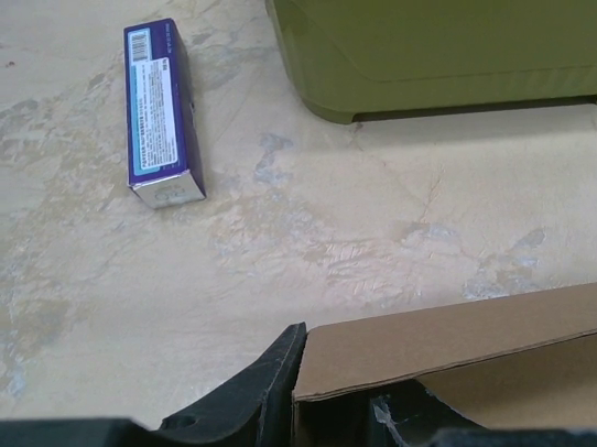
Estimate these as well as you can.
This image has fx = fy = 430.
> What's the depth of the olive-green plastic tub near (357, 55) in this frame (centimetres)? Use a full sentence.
Along the camera's viewing axis, the olive-green plastic tub near (357, 55) is 31.9 centimetres out.
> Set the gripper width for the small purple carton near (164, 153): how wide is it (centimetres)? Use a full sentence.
To grasp the small purple carton near (164, 153), the gripper must open about 5.6 centimetres.
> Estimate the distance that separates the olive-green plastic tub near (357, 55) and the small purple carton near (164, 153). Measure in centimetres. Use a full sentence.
The small purple carton near (164, 153) lies at a distance from the olive-green plastic tub near (357, 55) of about 17.2 centimetres.
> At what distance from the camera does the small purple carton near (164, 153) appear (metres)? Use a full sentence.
The small purple carton near (164, 153) is at a depth of 0.347 metres.
